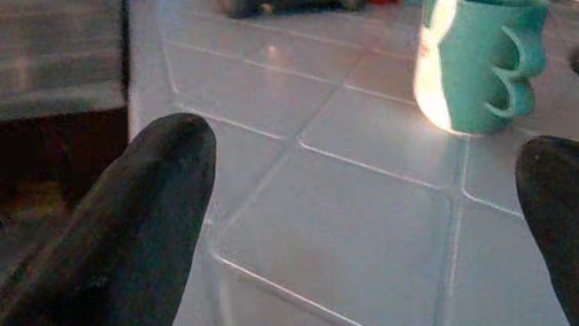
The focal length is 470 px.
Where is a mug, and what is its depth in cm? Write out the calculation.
Pixel: (473, 54)
Edge pixels: (417, 51), (543, 65)
Size in the image = sqrt((543 - 417)**2 + (65 - 51)**2) = 127 px
Actual size ~ 8.4 cm
Distance from the camera = focal length * actual size / size in the image = 470 * 8.4 / 127 = 31.1 cm
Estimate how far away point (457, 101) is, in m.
0.315
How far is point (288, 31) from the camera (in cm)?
54.2
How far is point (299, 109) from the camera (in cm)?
35.5
